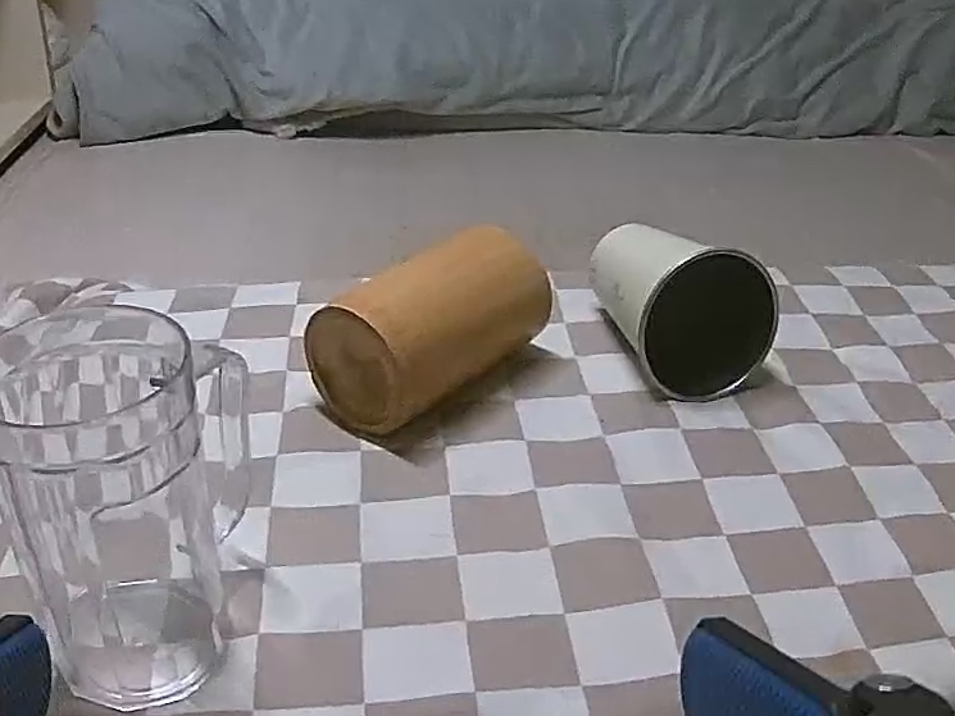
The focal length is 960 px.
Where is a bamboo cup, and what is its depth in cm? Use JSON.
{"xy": [431, 323], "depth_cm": 45.7}
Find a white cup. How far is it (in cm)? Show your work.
Position in the image: (687, 306)
Edges: (656, 391), (698, 242)
Apparent size = sqrt((698 - 656)**2 + (391 - 242)**2) = 155 px
Real size ~ 8.0 cm
Distance = focal length * real size / apparent size = 960 * 8.0 / 155 = 49.5 cm
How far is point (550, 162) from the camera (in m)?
1.023
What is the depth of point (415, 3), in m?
1.070
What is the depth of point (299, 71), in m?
1.067
